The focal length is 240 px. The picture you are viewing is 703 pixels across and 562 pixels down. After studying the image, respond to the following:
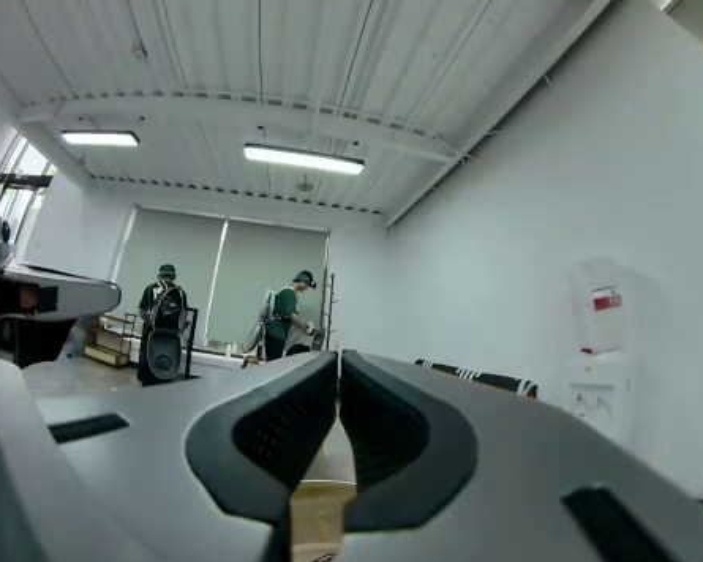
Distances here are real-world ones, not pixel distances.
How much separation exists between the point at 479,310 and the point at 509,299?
0.354 m

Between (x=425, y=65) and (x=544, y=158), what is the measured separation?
1.178 m

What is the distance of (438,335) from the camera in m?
2.655

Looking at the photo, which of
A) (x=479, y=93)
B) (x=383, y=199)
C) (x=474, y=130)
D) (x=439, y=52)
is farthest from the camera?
(x=383, y=199)

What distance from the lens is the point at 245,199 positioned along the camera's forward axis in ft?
11.889

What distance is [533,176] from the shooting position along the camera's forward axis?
1470 millimetres

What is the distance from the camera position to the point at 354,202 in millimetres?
3770

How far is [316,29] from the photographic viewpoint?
1097mm

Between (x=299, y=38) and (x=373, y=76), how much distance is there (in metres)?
0.678

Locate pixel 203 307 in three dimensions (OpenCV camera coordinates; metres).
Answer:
(-2.347, 0.486, 3.444)

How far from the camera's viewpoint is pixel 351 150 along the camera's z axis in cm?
248.3

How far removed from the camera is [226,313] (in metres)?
3.546

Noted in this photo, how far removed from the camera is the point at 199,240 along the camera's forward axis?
11.640 ft

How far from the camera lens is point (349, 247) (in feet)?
13.051

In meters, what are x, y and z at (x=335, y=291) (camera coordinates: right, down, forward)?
(-0.252, 0.169, 3.828)

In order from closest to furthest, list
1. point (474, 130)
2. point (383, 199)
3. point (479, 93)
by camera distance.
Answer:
point (479, 93), point (474, 130), point (383, 199)

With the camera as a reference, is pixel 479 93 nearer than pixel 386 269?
Yes

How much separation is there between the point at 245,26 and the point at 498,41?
190.3 centimetres

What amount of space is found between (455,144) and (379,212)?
209.2 cm

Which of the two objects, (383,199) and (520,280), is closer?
(520,280)

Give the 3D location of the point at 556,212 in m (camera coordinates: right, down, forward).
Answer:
(1.426, -0.410, 1.312)

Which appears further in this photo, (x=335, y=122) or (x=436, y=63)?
(x=335, y=122)

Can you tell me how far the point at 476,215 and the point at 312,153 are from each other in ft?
5.681
